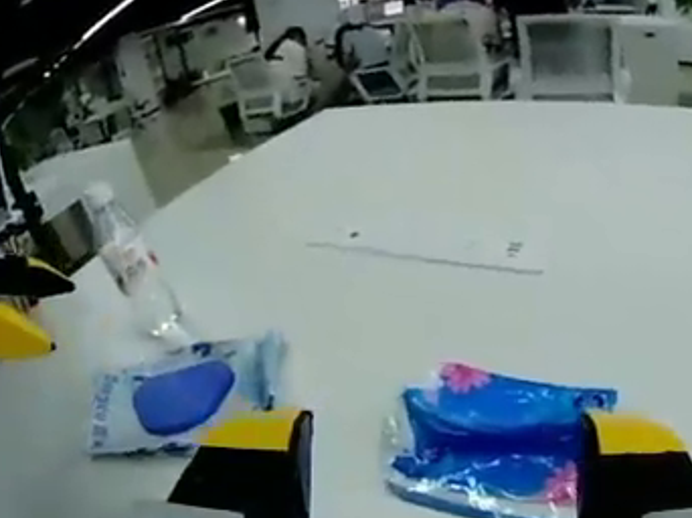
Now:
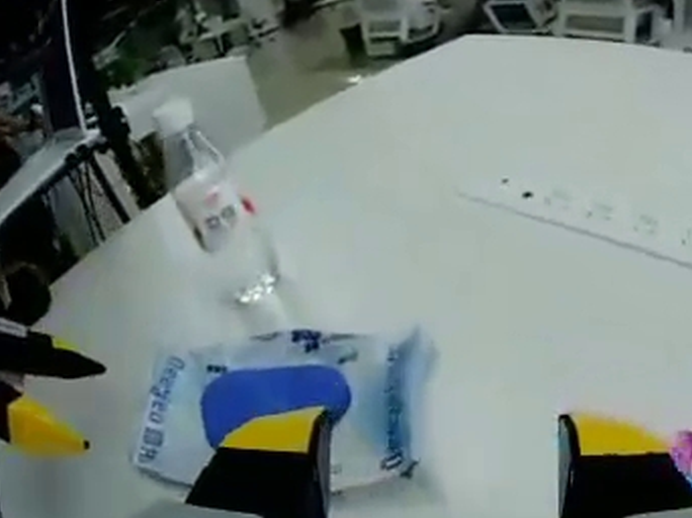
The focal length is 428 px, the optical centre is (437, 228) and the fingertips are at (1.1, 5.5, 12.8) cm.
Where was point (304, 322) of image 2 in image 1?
[200, 338]
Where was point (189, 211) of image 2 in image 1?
[112, 264]
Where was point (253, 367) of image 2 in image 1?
[165, 372]
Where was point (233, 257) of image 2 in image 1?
[146, 300]
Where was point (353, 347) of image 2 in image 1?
[233, 346]
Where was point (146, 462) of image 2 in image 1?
[96, 449]
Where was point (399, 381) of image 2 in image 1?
[262, 362]
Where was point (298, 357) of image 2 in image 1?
[196, 360]
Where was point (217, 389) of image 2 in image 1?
[143, 392]
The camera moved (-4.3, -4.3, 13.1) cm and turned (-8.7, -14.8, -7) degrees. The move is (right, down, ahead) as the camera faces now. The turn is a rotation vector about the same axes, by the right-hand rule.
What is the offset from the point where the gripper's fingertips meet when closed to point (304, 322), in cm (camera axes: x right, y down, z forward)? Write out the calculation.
In image 1: (200, 338)
Lens distortion: too large to triangulate
Depth ≈ 31.0 cm
Right of the camera ≈ -10.2 cm
Down from the camera ≈ 7.2 cm
From the fingertips = (right, down, depth) - fingertips = (-10.2, 7.2, 31.0) - (1.1, 5.5, 12.8) = (-11.3, 1.7, 18.2) cm
Between the fingers? no
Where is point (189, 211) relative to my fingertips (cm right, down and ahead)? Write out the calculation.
In image 1: (112, 264)
Lens distortion: too large to triangulate
Depth ≈ 27.6 cm
Right of the camera ≈ -18.3 cm
Down from the camera ≈ -1.2 cm
From the fingertips = (right, down, depth) - fingertips = (-18.3, -1.2, 27.6) - (1.1, 5.5, 12.8) = (-19.4, -6.7, 14.8) cm
Between the fingers? no
